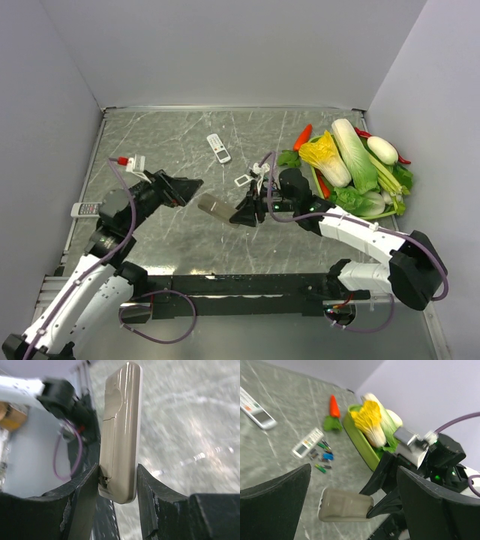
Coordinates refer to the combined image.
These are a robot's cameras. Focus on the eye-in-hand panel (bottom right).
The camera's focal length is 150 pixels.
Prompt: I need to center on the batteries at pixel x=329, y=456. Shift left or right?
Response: left

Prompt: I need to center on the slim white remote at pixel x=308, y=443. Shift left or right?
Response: left

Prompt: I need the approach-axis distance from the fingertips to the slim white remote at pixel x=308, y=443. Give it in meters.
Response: 0.233 m

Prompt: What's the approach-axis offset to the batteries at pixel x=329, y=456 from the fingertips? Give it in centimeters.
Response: 23.3 cm

